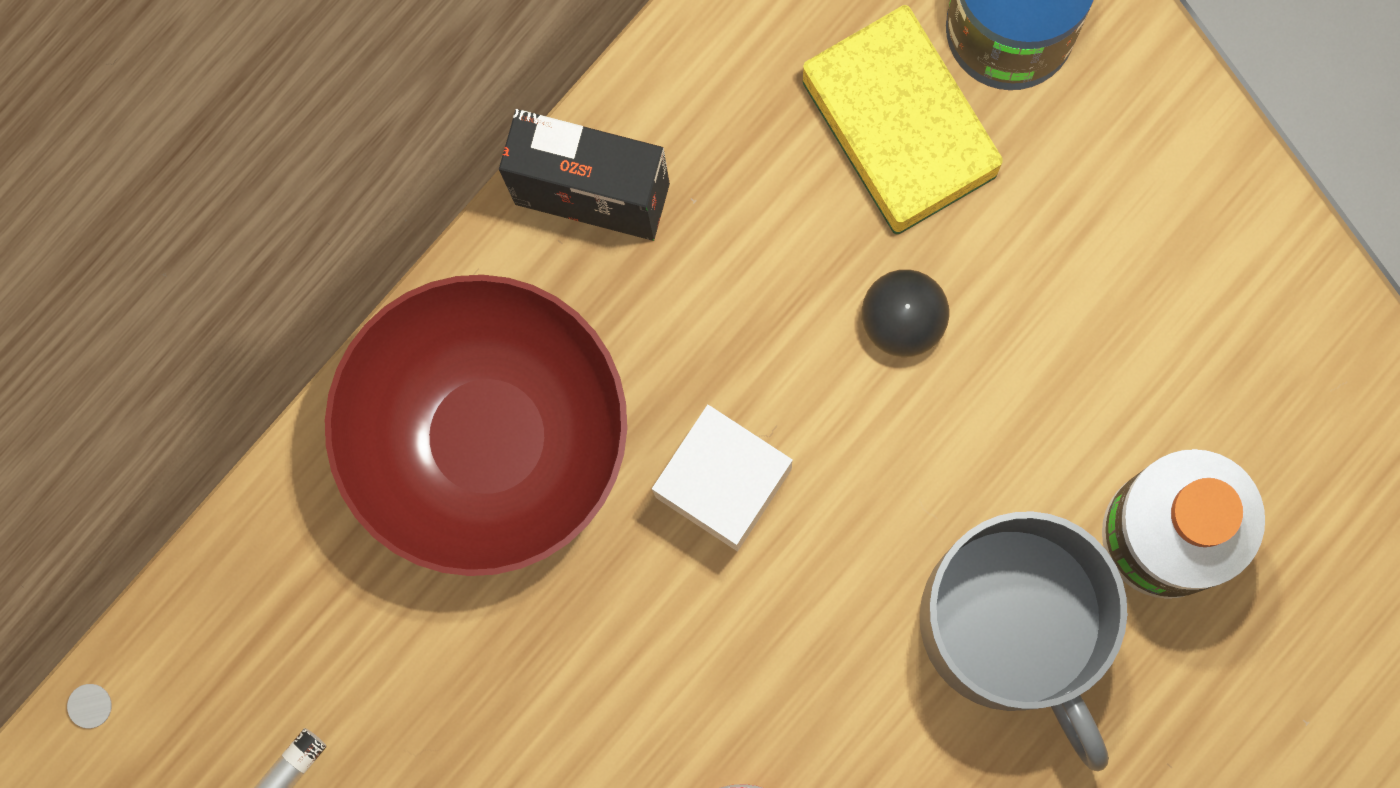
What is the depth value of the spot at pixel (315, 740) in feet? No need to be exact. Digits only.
4

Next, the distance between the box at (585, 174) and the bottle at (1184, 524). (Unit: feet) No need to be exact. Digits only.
1

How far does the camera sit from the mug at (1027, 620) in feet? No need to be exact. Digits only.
4

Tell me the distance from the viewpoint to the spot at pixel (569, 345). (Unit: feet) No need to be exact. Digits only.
4

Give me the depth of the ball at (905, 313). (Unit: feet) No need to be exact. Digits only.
4

